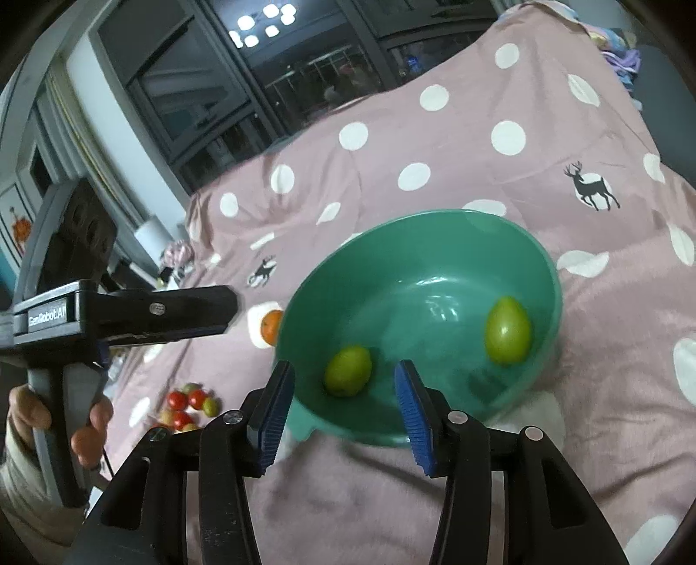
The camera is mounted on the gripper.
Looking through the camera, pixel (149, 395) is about 38.1cm away.
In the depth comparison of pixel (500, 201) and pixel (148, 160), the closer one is pixel (500, 201).
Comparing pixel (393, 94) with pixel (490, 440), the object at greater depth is pixel (393, 94).
